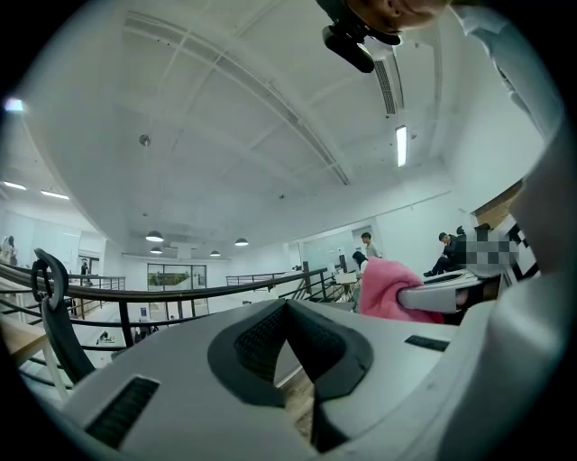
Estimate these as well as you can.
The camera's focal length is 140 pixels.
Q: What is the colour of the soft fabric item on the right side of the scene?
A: The soft fabric item is pink.
Q: What's the distance between pixel (243, 175) and the pink cloth at pixel (382, 288) (metres)? Just the number.
A: 3.75
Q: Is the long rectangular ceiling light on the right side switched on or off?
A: Switched on.
Q: depth of the pink cloth at pixel (382, 288)
Measure in metres. Just the number.
A: 0.15
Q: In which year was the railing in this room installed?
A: The photo does not show when the railing was installed, so the year cannot be determined.
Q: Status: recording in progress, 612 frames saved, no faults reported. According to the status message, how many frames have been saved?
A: 612 frames.
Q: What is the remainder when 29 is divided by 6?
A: The remainder is 5.
